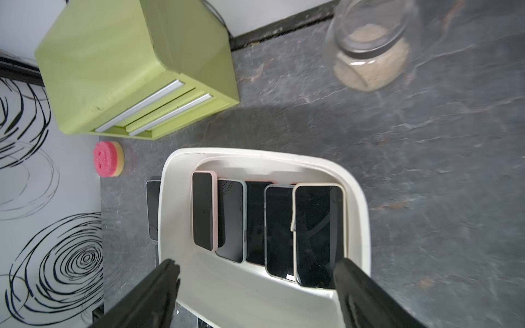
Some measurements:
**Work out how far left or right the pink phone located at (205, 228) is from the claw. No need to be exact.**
Left 11 cm.

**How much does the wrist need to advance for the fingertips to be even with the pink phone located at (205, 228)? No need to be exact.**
22 cm.

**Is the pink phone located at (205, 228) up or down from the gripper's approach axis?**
Down.

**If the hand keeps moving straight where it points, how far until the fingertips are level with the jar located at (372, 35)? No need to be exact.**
15 cm.

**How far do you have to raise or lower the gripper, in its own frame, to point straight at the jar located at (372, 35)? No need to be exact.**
Up 11 cm.

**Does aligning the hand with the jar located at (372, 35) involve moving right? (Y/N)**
Y.

